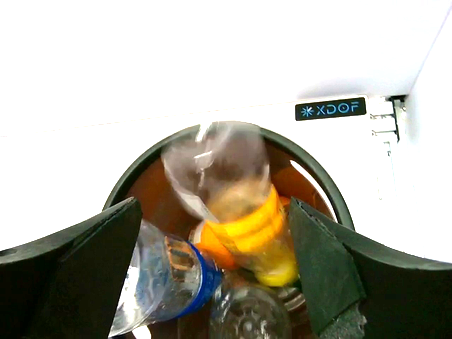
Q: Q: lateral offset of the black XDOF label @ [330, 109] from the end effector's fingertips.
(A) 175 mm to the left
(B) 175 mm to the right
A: B
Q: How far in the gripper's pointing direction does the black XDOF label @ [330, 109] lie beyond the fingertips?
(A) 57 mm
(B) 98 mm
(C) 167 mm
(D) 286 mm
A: D
